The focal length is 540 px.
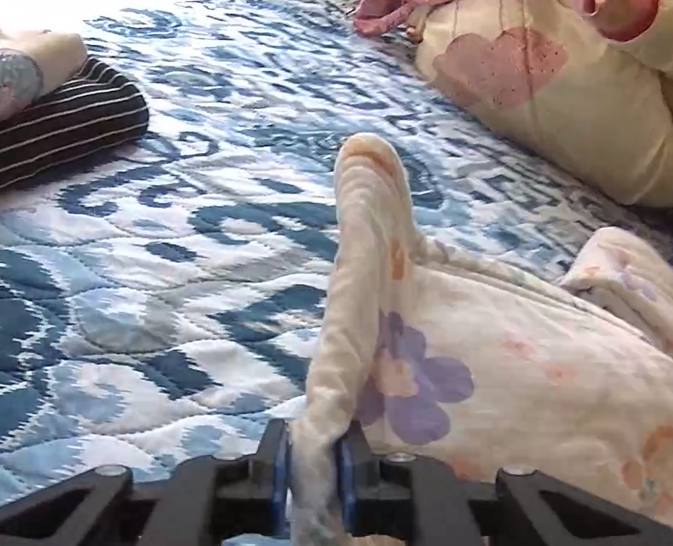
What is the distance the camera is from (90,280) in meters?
0.276

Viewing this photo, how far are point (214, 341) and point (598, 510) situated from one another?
231mm

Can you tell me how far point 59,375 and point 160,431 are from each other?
5.6 centimetres

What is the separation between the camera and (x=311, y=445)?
12.6 cm

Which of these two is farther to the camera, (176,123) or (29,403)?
(176,123)

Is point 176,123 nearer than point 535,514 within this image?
No

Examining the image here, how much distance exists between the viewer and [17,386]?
21.2cm

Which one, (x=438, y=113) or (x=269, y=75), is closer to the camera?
(x=269, y=75)

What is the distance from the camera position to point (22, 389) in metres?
0.212

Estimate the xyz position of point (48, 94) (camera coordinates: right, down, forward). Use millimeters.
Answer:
(-203, -131, 330)

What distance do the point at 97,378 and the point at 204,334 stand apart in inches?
2.59

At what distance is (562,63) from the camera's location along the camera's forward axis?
708mm

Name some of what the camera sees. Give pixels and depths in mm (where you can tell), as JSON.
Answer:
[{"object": "cream floral garment", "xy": [488, 363]}, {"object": "blue patterned bed quilt", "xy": [32, 289], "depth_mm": 255}, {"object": "striped dark garment", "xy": [48, 139], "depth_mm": 320}]

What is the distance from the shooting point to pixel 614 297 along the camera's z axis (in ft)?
1.421

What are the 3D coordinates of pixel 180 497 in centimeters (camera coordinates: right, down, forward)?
(-2.6, 3.7, 8.2)

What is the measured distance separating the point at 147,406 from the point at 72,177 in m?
0.194

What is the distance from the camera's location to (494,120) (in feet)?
2.703

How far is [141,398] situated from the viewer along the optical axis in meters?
0.236
